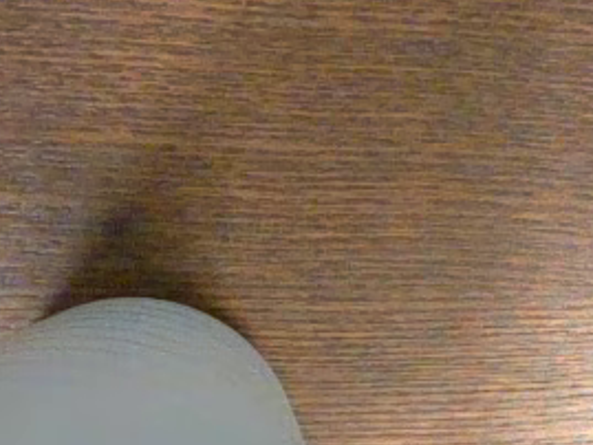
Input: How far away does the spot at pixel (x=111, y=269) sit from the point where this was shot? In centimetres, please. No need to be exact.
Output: 13 centimetres
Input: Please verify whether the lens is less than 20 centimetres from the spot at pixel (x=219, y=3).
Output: yes
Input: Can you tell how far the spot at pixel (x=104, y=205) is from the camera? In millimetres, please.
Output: 132 millimetres
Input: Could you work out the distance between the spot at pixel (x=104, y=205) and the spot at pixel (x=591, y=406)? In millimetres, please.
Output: 102 millimetres
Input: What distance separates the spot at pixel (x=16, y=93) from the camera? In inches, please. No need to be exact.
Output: 5 inches
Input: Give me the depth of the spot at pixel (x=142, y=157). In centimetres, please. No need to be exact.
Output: 13 centimetres
